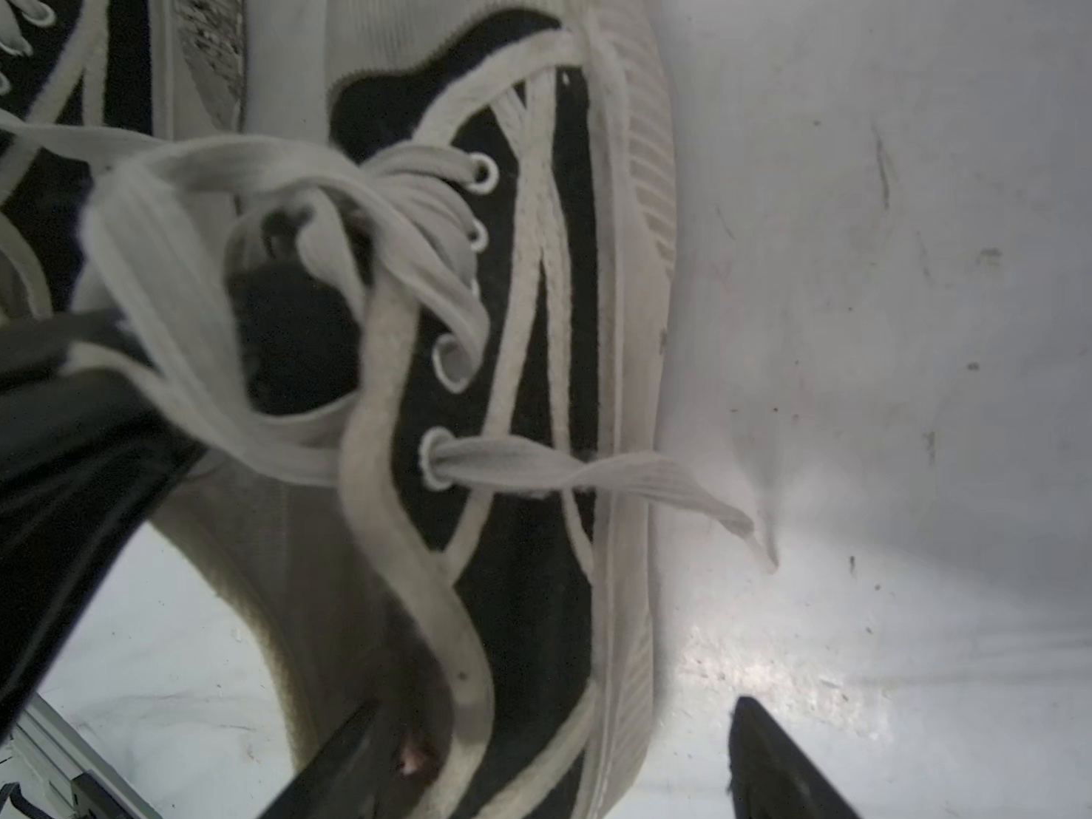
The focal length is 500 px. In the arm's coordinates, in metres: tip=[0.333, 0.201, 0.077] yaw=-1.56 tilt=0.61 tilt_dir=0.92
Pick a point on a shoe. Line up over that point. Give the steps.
Shoe: at (528, 307)
Spot straight below the gripper: (661, 604)
Error right in the image ≈ -0.015 m
Error up in the image ≈ 0.076 m
Image right, in the arm's axes = (cos(yaw), sin(yaw)) = (cos(-1.56), sin(-1.56)) = (0.011, -1.000)
Image up, in the arm's axes = (-sin(yaw), cos(yaw)) = (1.000, 0.011)
Move = error right · image right + error up · image up = -0.015 · (0.011, -1.000) + 0.076 · (1.000, 0.011) = (0.076, 0.016) m
Goal = tip + move = (0.333, 0.201) + (0.076, 0.016) = (0.409, 0.217) m
Length of the move = √(0.076² + 0.016²) = 0.078 m
Lined up to begin with (within 0.02 m)? 0.078 ≥ 0.02, so no
